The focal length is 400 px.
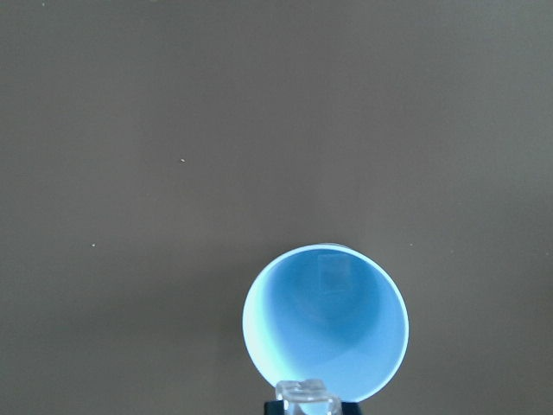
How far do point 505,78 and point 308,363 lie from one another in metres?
0.21

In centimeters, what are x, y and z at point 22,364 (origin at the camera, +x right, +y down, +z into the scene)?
(-20.2, 12.5, 31.4)

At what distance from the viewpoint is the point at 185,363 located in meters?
0.29

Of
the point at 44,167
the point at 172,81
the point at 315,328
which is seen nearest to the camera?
the point at 315,328

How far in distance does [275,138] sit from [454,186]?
120 mm

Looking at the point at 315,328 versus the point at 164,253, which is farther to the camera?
the point at 164,253

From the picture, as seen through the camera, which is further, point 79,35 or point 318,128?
point 79,35

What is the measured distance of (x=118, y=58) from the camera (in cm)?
29.0

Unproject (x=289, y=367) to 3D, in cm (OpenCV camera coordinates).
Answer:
(0.6, 8.5, 21.1)

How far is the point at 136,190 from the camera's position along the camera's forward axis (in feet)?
0.96

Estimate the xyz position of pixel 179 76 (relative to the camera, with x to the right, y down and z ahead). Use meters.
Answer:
(-0.069, -0.092, 0.282)

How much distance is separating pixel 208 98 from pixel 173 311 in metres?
0.15

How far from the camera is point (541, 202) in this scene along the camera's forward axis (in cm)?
24.5

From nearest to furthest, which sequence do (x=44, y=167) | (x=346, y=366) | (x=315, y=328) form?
(x=346, y=366), (x=315, y=328), (x=44, y=167)

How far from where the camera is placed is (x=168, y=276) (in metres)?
0.29

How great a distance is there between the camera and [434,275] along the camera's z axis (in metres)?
0.26

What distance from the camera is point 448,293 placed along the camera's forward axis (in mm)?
256

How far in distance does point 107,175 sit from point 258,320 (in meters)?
0.17

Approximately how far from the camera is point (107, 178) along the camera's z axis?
29.5cm

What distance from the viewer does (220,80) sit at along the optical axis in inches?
10.92

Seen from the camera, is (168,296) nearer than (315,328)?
No

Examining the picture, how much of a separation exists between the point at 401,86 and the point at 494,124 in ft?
0.20

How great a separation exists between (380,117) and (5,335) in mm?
331
